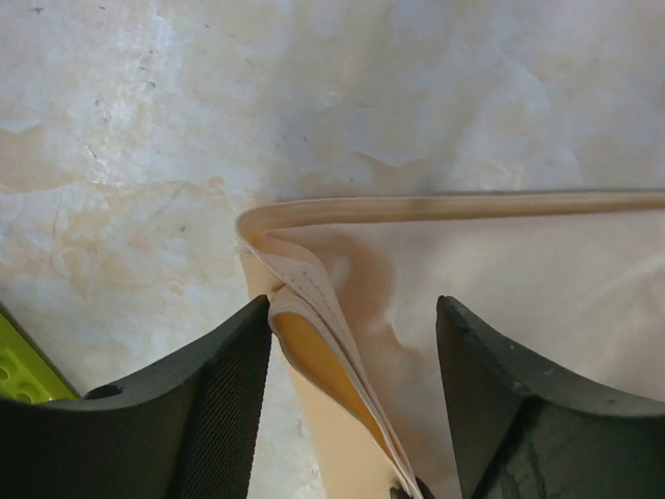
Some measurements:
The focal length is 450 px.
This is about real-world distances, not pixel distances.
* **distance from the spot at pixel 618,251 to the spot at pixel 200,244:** 17.3 centimeters
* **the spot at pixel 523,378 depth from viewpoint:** 7.9 centimeters
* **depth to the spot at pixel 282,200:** 18.1 centimeters
